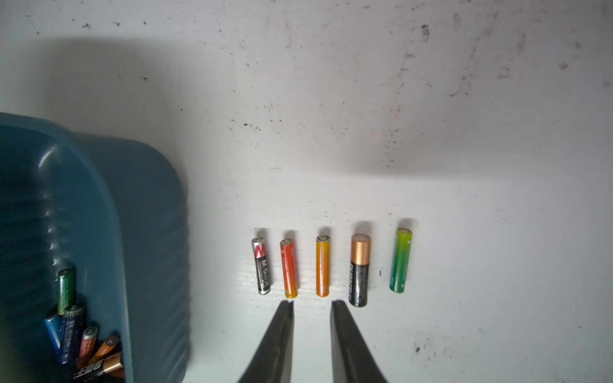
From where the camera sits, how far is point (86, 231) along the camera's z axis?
0.630ft

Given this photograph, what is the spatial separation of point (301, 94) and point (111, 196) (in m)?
0.121

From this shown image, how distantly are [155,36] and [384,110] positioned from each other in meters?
0.170

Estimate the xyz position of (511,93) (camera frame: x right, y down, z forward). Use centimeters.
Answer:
(12.5, -5.5, 13.0)

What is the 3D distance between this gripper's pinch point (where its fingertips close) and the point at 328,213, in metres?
0.075

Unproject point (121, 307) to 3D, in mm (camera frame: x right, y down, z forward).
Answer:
(-103, 61, 120)

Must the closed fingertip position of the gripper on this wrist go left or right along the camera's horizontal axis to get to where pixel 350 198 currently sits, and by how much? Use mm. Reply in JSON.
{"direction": "right", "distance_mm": 32}

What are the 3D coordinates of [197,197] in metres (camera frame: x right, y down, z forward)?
(-0.087, 0.005, 0.173)

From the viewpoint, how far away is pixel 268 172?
160mm

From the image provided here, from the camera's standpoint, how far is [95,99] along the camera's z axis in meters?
0.171

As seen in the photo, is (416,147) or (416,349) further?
(416,349)

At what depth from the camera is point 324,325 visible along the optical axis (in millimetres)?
177

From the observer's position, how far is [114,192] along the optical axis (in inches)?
4.30

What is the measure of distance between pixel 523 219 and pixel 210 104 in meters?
0.227

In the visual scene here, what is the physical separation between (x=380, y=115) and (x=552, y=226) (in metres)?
0.130

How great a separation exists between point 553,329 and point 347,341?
18.7cm

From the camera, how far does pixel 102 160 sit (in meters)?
0.111

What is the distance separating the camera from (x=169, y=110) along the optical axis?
0.163 metres

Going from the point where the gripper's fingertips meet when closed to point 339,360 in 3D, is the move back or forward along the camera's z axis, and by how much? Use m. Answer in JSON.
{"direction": "back", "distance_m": 0.026}

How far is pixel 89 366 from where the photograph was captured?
0.205m

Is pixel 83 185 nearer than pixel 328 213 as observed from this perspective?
No

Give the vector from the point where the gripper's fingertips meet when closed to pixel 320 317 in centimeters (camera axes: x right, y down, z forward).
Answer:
(1.1, 4.6, 8.1)

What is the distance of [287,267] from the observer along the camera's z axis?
163mm

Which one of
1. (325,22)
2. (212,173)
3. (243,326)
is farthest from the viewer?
(243,326)

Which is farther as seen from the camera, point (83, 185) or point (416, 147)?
point (83, 185)

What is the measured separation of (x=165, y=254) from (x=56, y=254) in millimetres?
147

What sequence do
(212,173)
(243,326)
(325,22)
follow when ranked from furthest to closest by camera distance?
(243,326) > (212,173) > (325,22)
